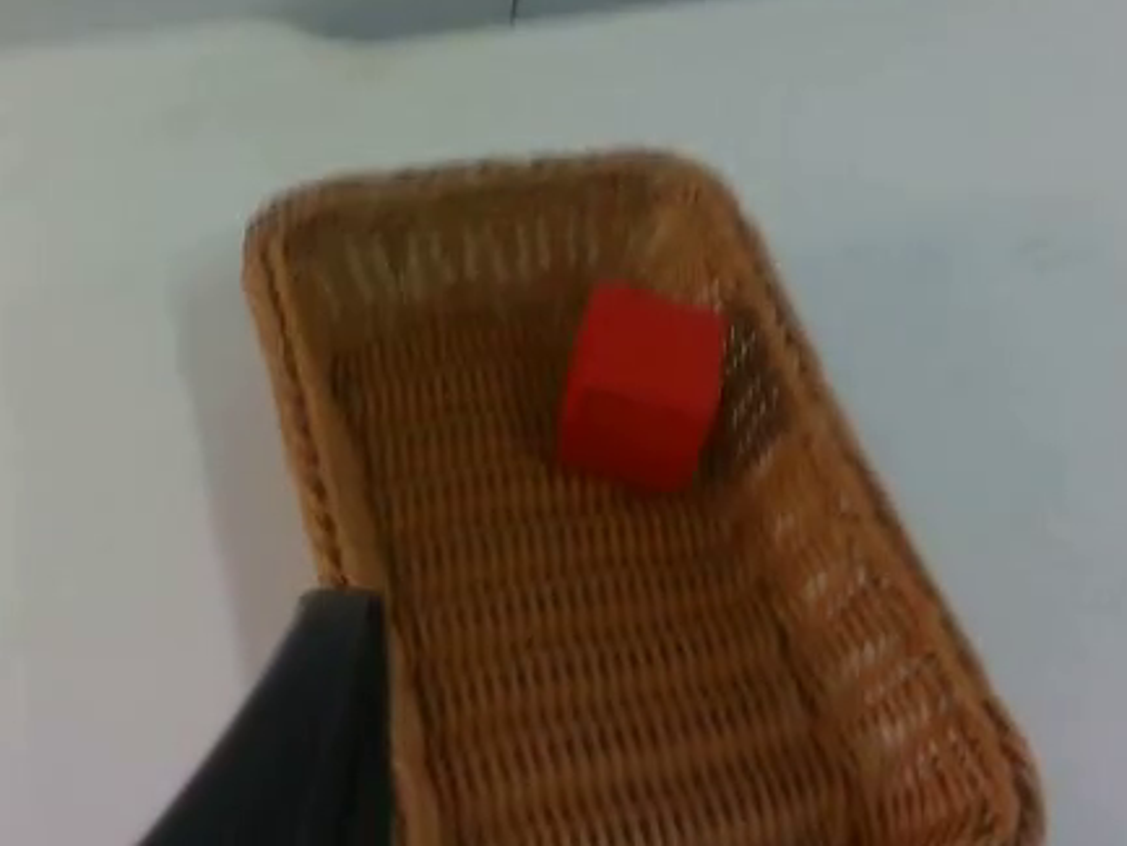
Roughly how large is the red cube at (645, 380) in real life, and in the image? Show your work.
Actual size ≈ 6.6 cm
Endpoints: (617, 478), (668, 301)
Size in pixels = √((668 - 617)² + (478 - 301)²) = 184 px
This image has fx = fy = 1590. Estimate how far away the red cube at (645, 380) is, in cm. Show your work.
Depth = focal length × actual size / size in pixels = 1590 × 6.6 / 184 = 57.0 cm
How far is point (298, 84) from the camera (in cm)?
73.8
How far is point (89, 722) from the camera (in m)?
0.508
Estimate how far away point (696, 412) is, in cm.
53.9
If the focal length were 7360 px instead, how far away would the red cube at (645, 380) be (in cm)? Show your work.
Depth = focal length × actual size / size in pixels = 7360 × 6.6 / 184 = 264.0 cm
